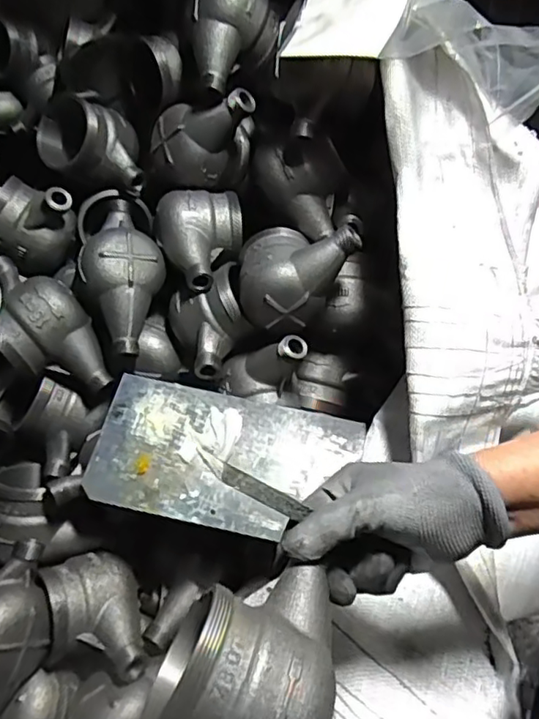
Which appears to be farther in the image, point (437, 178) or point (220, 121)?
point (220, 121)

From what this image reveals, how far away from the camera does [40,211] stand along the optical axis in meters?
0.594

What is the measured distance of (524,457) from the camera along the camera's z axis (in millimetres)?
356

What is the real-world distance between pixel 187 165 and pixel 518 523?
17.05 inches

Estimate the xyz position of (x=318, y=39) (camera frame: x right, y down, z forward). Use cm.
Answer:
(4.0, -25.9, 45.8)

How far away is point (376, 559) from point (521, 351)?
229 mm

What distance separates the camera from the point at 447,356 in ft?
1.552

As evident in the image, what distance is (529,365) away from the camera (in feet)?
1.601

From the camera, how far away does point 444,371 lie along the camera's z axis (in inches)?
18.70

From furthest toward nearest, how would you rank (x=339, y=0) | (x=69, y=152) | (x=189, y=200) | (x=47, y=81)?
(x=47, y=81)
(x=69, y=152)
(x=189, y=200)
(x=339, y=0)

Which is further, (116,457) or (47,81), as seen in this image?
(47,81)

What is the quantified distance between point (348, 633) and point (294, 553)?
0.157 meters

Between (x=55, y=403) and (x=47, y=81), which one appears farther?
(x=47, y=81)

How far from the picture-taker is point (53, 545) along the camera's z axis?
0.572 metres

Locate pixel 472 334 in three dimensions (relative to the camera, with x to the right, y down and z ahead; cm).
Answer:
(16.7, -2.1, 47.3)

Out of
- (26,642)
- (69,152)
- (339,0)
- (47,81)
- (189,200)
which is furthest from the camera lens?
(47,81)

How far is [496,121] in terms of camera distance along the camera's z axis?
0.499 m

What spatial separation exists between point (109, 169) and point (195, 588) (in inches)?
16.75

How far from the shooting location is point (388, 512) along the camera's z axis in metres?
0.345

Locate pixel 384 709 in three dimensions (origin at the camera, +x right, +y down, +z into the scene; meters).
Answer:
(0.082, 0.247, 0.429)

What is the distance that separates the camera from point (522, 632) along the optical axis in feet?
1.690

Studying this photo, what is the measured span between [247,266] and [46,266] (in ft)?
0.715

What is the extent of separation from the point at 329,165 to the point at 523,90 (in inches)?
7.18
